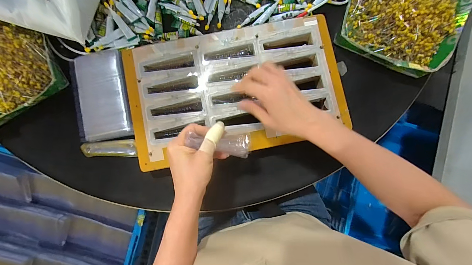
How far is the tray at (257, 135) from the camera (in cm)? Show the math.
Opposite edges: (131, 112), (340, 73)
Actual size ≈ 39.7 cm
Size in pixels = √((340 − 131)² + (112 − 73)²) = 213 px
Focal length ≈ 220 px
Depth = focal length × actual size / size in pixels = 220 × 39.7 / 213 = 41.0 cm
